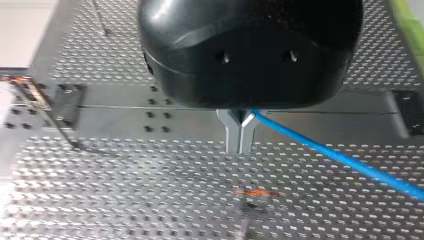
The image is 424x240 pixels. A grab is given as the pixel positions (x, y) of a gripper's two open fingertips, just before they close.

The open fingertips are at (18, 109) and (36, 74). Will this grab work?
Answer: Yes

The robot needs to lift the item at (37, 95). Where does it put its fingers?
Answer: [[20, 107], [39, 79]]

